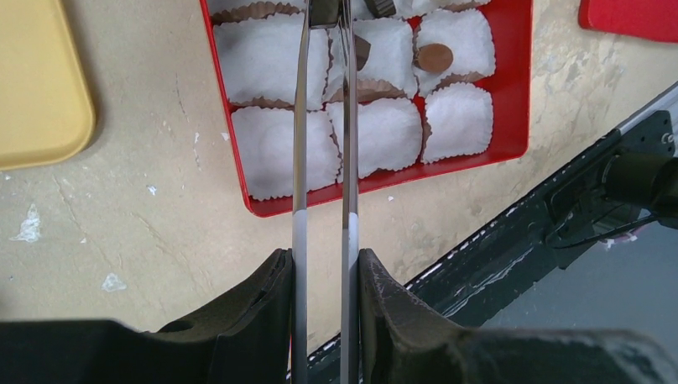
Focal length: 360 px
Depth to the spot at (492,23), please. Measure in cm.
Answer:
about 31.9 centimetres
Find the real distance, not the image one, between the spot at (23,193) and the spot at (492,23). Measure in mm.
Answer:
about 399 millimetres
